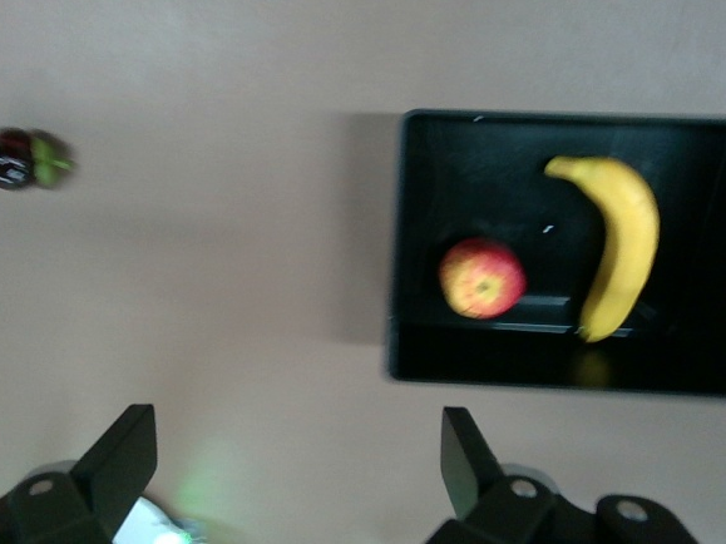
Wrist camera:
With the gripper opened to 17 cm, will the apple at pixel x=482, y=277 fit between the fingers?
yep
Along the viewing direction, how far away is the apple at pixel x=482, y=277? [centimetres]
44.2
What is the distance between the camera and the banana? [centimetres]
43.7
